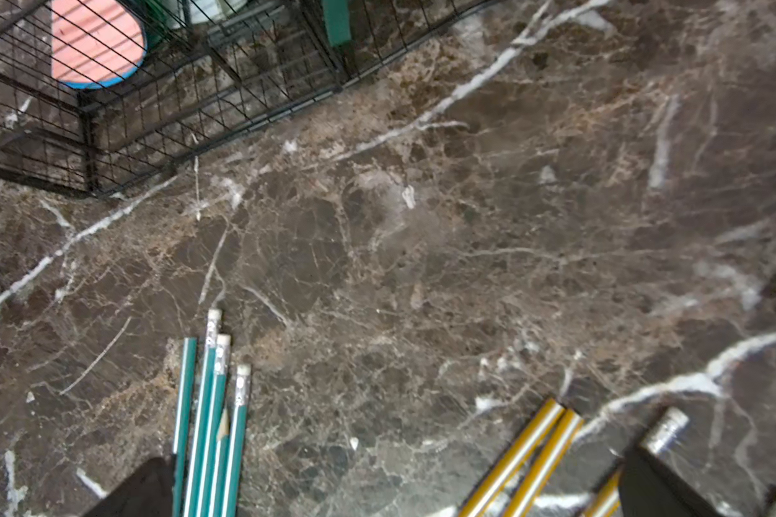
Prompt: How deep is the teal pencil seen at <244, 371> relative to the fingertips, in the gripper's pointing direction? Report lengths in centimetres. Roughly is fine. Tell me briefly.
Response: Approximately 11 cm.

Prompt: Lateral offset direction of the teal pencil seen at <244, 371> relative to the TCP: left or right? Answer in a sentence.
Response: The answer is left.

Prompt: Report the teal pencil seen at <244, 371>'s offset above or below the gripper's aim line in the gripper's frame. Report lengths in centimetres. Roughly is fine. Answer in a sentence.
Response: Move 7 cm down.

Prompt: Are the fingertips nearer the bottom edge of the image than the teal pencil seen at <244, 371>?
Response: Yes.

